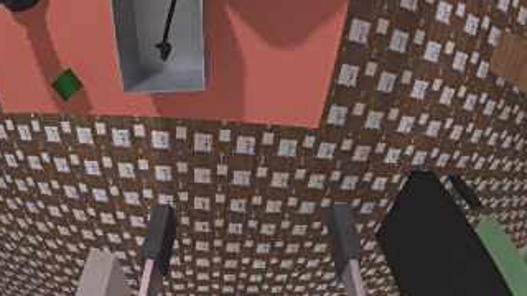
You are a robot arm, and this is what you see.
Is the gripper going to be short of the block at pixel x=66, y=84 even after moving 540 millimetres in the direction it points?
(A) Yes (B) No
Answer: (B) No
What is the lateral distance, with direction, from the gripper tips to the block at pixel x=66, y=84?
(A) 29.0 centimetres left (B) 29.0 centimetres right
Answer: (A) 29.0 centimetres left
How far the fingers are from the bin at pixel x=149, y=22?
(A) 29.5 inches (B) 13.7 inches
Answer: (B) 13.7 inches
